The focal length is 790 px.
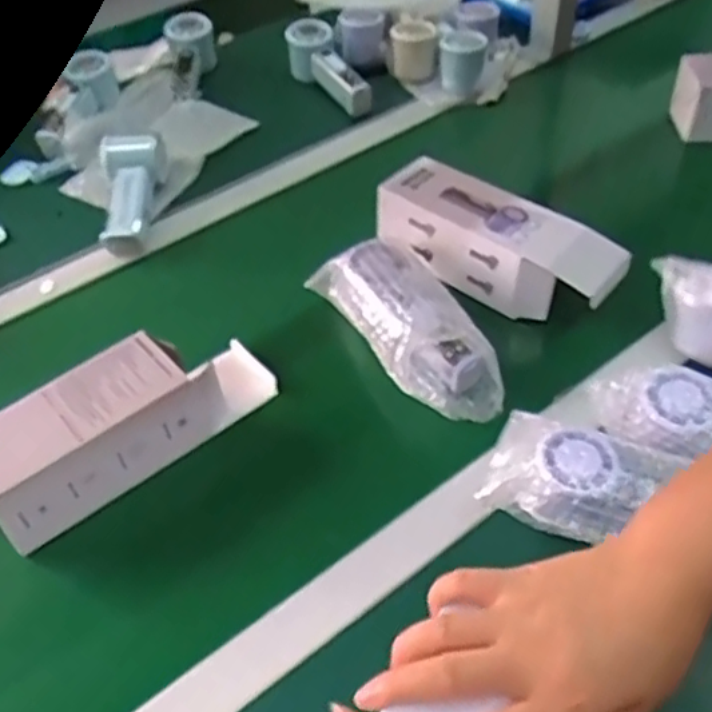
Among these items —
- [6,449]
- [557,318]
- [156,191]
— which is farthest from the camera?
[156,191]

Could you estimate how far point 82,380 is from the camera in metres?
0.612

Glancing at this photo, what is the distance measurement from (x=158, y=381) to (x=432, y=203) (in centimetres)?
30.4

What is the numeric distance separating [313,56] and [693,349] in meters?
0.618

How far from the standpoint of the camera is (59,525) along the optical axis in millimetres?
588

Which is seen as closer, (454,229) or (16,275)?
(454,229)

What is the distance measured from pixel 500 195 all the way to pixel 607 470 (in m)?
0.308

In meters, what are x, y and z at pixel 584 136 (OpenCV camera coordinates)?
(0.407, -0.390, 1.401)

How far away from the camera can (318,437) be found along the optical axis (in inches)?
27.28

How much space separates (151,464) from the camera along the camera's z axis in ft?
2.031

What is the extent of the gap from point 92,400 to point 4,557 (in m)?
0.128

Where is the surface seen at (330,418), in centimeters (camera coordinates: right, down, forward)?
(-2.2, 5.5, 70.0)

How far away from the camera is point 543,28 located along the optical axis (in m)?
1.045

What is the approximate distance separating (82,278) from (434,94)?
50.3 cm

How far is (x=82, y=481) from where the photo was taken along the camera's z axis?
0.590m

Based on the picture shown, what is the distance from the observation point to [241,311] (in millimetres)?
922

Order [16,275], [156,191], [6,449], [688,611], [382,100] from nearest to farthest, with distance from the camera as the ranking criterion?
1. [688,611]
2. [6,449]
3. [16,275]
4. [156,191]
5. [382,100]

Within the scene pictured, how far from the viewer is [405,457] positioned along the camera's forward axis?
0.692 meters

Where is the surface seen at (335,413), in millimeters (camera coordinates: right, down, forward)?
(-18, 51, 703)

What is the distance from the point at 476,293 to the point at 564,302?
9.2 cm

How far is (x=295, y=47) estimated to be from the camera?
40.12 inches

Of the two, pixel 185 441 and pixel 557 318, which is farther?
pixel 557 318

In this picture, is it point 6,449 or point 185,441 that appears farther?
point 185,441
